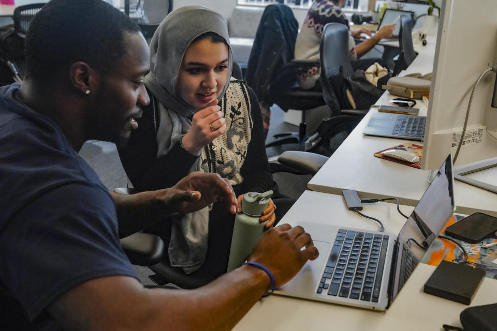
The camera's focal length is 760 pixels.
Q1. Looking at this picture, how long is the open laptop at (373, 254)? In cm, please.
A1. 39.7 centimeters

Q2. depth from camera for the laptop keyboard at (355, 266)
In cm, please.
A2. 156.6 centimeters

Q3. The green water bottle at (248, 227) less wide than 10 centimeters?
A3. Yes

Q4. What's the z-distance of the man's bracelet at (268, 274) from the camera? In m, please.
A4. 1.448 meters

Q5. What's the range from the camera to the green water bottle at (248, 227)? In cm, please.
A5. 173.6 centimeters

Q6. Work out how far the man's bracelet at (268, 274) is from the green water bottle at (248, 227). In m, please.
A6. 0.299 meters

